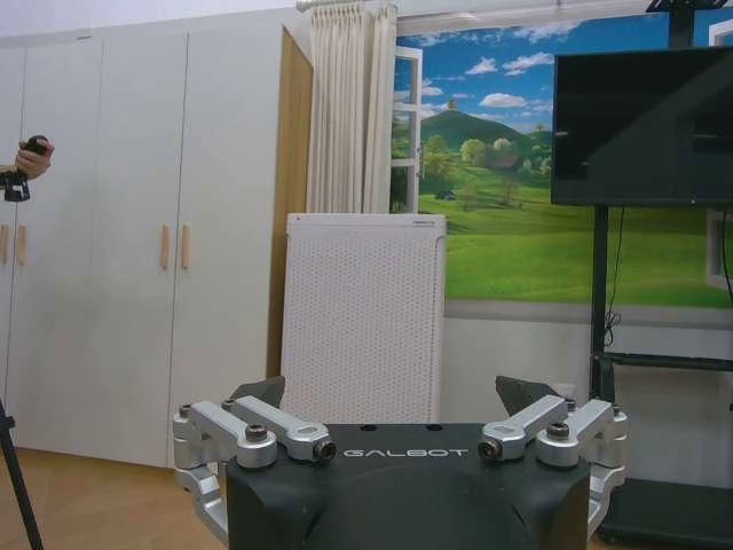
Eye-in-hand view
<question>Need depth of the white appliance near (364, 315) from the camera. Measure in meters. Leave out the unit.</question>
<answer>1.51</answer>
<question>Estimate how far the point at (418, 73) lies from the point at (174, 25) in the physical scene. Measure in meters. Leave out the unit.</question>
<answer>1.34</answer>
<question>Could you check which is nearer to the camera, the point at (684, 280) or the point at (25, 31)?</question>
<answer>point at (684, 280)</answer>
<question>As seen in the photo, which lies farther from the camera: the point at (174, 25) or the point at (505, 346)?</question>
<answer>point at (174, 25)</answer>
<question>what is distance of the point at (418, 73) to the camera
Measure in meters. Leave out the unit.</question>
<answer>2.01</answer>
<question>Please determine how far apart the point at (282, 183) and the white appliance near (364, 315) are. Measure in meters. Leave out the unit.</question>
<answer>0.60</answer>
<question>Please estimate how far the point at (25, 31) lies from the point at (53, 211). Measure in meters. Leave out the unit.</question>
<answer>1.49</answer>
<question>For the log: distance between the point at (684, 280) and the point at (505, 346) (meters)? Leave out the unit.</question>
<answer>0.74</answer>
